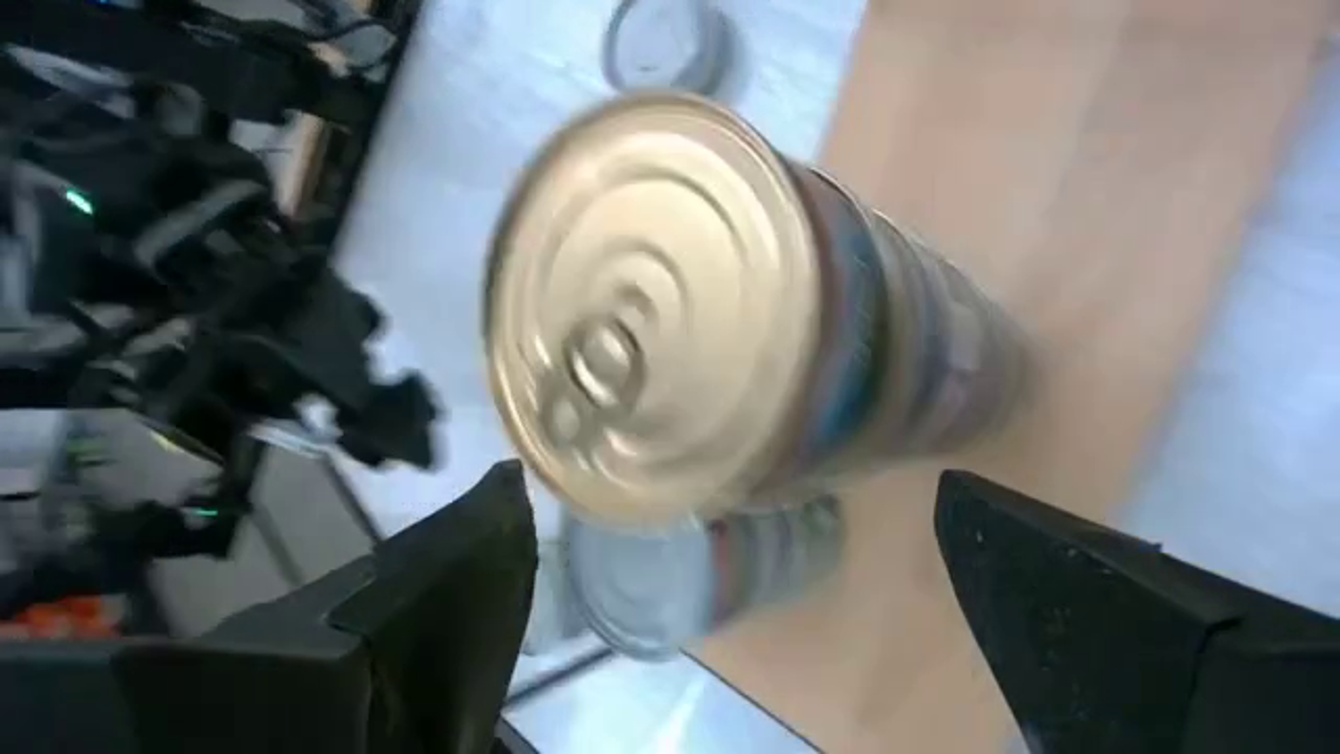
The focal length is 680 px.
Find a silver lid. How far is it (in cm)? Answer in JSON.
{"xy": [654, 296], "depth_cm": 13.3}
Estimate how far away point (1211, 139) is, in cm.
27.4
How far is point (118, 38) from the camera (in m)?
0.513
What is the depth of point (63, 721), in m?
0.035
